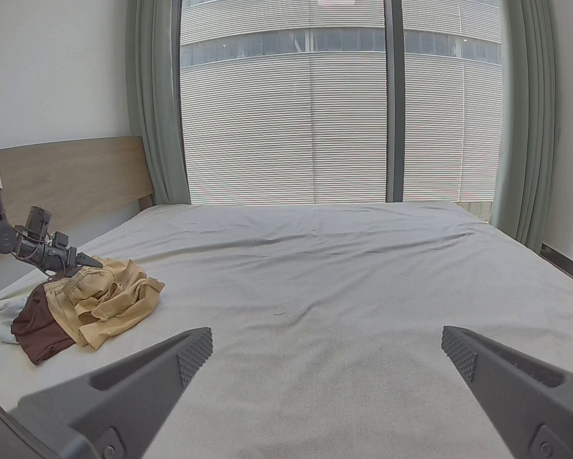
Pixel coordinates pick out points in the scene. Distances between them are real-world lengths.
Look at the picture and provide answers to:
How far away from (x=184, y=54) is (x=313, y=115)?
101.7 centimetres

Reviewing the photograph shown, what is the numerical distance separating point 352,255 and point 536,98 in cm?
153.7

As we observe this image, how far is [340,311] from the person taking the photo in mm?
556

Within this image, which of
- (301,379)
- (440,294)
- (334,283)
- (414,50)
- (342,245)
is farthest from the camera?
(414,50)

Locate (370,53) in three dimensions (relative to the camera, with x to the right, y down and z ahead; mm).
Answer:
(495, -1097, 1258)

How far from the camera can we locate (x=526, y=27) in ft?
2.490

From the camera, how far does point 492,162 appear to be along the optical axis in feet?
4.087

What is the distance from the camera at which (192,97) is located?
152.0 cm

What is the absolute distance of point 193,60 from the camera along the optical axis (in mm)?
1435

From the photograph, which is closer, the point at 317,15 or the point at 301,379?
the point at 301,379

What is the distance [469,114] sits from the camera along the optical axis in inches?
46.71

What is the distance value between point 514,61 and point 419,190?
3.370ft

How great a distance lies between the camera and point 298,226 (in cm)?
112.1

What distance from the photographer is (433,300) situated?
1.747ft

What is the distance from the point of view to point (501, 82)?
3.458 feet

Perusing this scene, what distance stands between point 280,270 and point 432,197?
3.862 ft

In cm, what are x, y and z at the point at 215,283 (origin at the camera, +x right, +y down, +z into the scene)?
(-20.7, 15.6, 71.6)

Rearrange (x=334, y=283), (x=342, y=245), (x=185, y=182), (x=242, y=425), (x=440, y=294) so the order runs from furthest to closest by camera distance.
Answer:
(x=185, y=182)
(x=342, y=245)
(x=334, y=283)
(x=440, y=294)
(x=242, y=425)

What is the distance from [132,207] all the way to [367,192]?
5.031ft

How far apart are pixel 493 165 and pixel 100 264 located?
80.82 inches

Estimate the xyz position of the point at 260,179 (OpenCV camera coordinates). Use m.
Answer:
(-0.174, -0.331, 1.632)

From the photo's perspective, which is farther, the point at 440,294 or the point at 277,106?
the point at 277,106

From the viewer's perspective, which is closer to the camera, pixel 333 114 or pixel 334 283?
pixel 334 283
